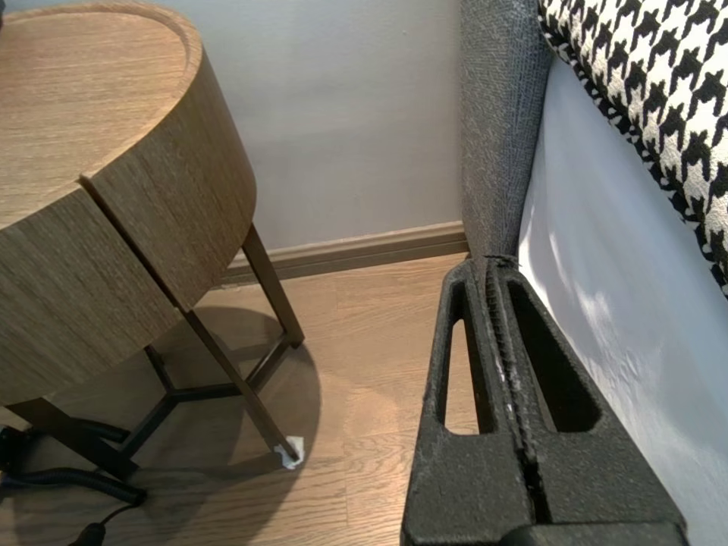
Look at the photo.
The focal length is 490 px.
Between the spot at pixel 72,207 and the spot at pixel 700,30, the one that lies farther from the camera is the spot at pixel 72,207.
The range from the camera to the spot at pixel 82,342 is 390 millimeters.
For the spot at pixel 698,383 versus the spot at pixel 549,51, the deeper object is the spot at pixel 549,51.
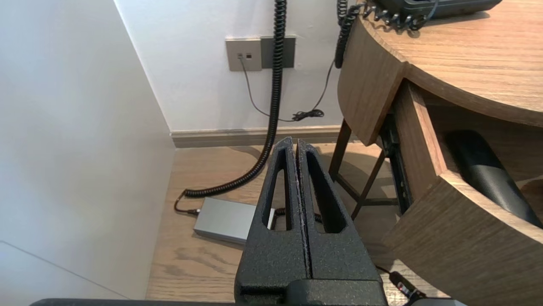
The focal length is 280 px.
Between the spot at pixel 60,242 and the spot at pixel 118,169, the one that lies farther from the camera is the spot at pixel 118,169.
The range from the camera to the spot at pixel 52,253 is 388 millimeters.
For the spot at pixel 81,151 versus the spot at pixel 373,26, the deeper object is the spot at pixel 81,151.
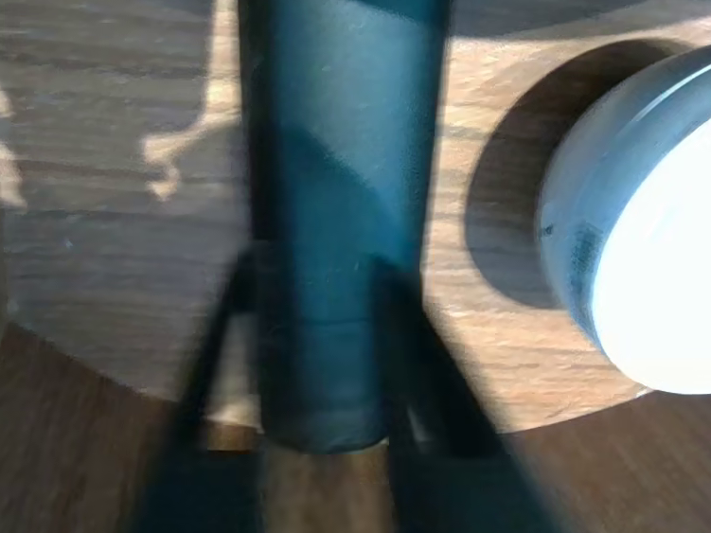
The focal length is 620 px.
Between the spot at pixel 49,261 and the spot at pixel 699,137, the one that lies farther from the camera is the spot at pixel 49,261.
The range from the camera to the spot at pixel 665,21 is 174 millimeters.
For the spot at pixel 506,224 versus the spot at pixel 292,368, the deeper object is the spot at pixel 506,224.
